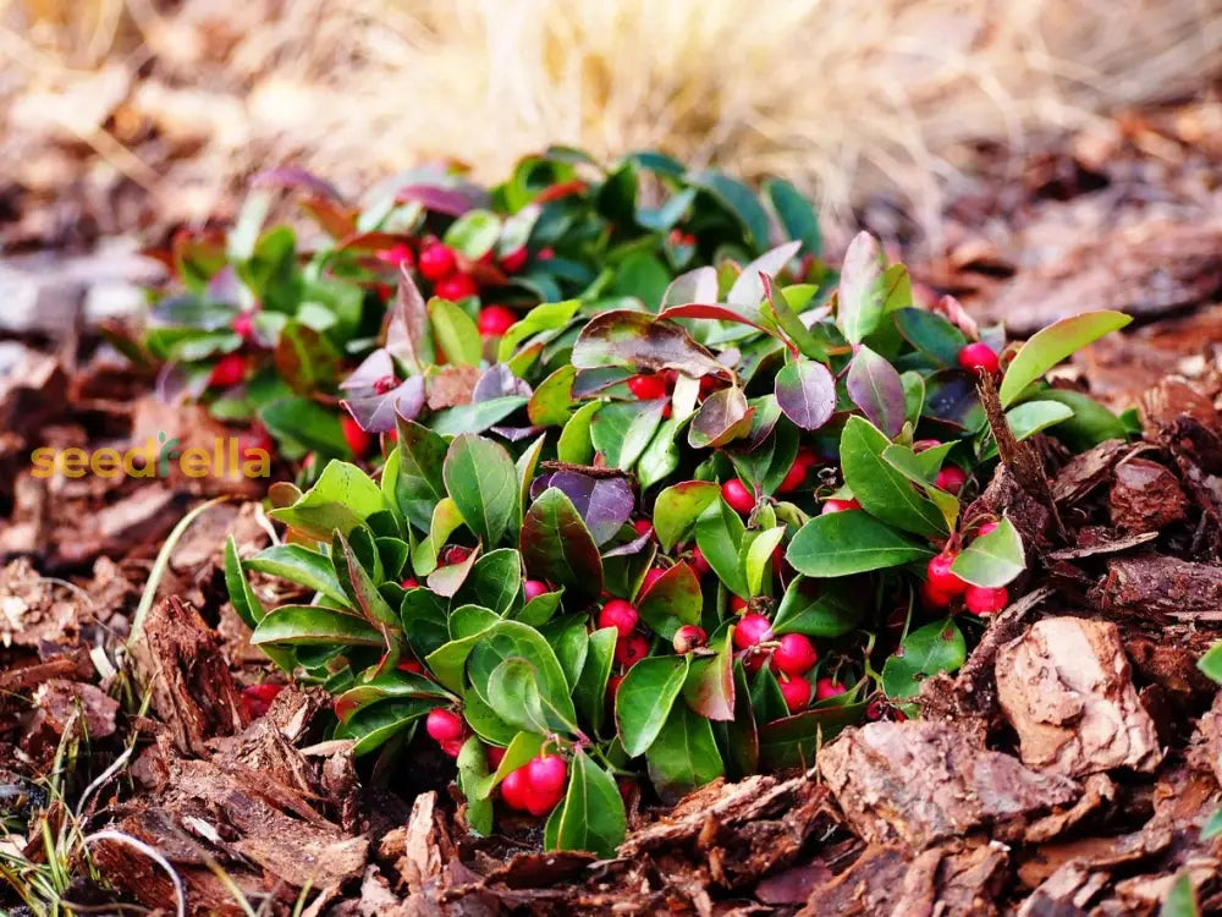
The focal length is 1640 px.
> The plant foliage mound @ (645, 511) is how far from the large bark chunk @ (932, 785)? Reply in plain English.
The distance from the large bark chunk @ (932, 785) to the plant foliage mound @ (645, 511) is 10.5 centimetres.
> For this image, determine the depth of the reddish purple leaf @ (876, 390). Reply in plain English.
The distance from the camera to the reddish purple leaf @ (876, 390) is 42.1 centimetres.
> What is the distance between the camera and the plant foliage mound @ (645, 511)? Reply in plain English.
The depth at the plant foliage mound @ (645, 511) is 43.6 centimetres.
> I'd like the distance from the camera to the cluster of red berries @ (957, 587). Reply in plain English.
The range from the camera to the cluster of red berries @ (957, 587) is 40.4 centimetres.
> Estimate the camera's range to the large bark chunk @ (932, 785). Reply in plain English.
Seen from the camera, the large bark chunk @ (932, 785) lies at a depth of 38.0 centimetres.
